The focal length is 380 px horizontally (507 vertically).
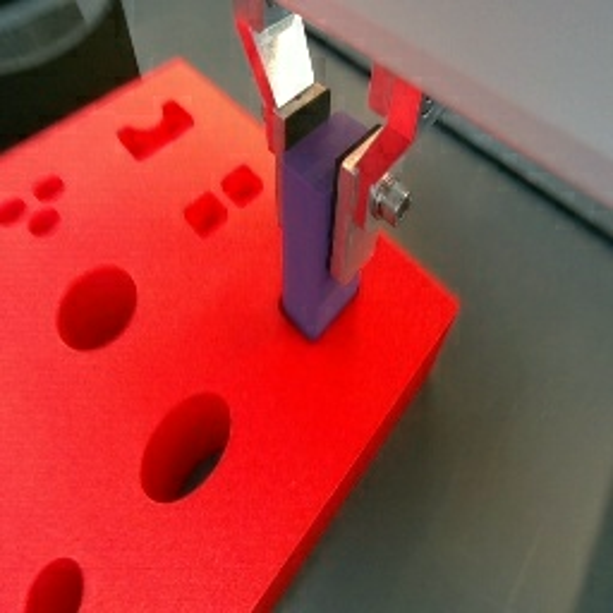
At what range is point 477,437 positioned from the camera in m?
0.198

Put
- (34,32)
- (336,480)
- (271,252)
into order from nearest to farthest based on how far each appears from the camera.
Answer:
(336,480) → (271,252) → (34,32)

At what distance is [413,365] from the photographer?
160mm

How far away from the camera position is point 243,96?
328 millimetres

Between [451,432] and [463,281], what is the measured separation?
81 millimetres

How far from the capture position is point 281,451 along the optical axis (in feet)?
0.467

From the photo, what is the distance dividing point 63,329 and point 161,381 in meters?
0.054

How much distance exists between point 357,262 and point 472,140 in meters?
0.216

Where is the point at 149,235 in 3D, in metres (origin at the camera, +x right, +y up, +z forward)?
(-0.075, 0.028, 0.188)

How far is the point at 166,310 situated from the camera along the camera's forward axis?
16.9cm

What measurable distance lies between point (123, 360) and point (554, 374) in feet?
0.754

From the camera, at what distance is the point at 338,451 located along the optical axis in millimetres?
143

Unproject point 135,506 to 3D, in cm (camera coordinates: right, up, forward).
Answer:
(-5.8, -5.2, 13.2)

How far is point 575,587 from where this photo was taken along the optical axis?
0.169m

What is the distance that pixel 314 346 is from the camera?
0.535ft

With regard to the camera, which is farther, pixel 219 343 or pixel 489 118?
pixel 219 343

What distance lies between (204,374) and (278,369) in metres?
0.031

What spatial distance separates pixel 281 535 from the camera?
12.9 centimetres

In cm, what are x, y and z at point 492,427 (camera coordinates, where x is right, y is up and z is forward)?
(10.4, -4.8, 20.1)

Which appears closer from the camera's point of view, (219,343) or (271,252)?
(219,343)

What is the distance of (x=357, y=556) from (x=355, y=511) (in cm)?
1.5

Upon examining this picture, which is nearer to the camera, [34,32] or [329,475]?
[329,475]

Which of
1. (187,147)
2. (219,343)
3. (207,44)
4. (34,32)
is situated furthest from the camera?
(207,44)
